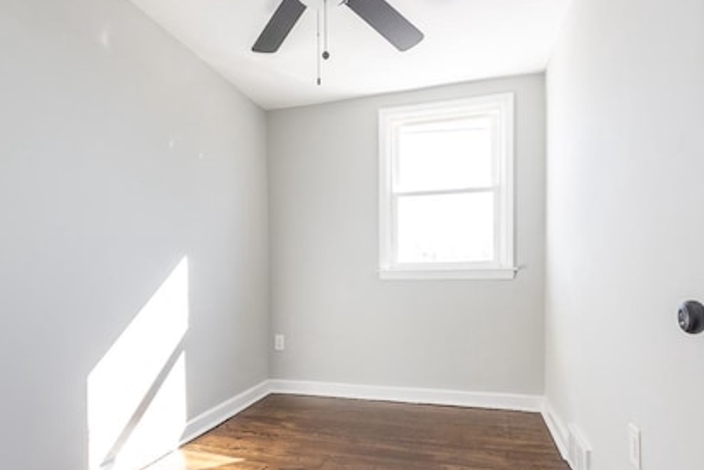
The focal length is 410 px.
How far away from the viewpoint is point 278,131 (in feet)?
11.4

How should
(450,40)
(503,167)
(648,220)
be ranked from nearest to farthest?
(648,220)
(450,40)
(503,167)

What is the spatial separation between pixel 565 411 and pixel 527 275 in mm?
1026

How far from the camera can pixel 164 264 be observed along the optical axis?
221cm

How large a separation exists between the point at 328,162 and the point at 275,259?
35.6 inches

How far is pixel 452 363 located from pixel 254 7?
2.56 metres

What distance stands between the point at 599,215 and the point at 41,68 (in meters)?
2.28

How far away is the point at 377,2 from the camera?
177 cm

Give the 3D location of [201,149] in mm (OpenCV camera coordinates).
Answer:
(-963, -528, 2648)

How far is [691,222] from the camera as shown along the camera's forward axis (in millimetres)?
1016

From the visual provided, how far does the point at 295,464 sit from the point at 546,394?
1798 mm

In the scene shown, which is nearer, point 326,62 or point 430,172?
point 326,62

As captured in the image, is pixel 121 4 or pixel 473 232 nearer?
pixel 121 4

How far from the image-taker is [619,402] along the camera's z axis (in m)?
1.40

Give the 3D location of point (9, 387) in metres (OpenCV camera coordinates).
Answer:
(-1.25, 0.56, 1.37)

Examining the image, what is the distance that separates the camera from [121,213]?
1.95 metres

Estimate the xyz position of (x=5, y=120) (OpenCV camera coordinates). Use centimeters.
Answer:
(-126, -41, 149)

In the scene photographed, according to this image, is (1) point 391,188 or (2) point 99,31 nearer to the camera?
(2) point 99,31

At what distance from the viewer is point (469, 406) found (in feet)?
9.44

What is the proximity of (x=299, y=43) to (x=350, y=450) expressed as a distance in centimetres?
234

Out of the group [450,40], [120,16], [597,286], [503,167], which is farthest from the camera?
[503,167]

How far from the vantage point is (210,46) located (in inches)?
101

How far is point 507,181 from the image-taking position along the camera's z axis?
302cm
